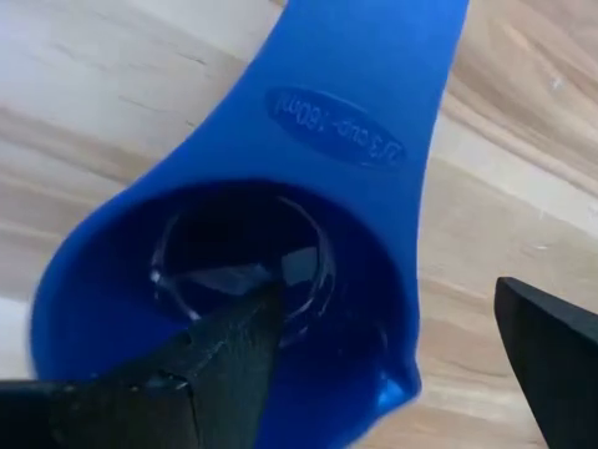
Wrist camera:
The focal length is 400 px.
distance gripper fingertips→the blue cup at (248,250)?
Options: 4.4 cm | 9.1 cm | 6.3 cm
4.4 cm
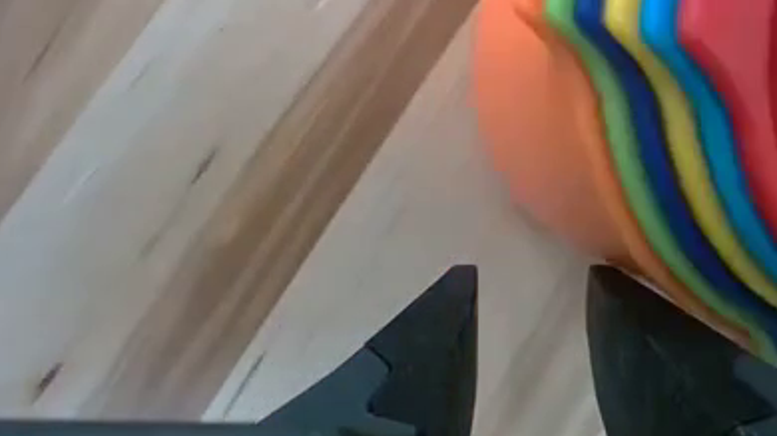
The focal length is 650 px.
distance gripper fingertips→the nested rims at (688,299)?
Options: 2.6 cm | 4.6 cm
2.6 cm
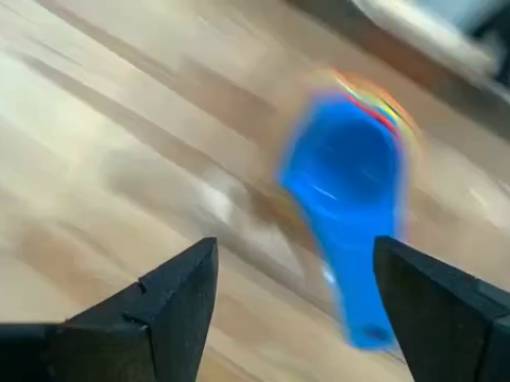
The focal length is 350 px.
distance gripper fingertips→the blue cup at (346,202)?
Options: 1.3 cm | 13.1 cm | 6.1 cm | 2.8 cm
13.1 cm
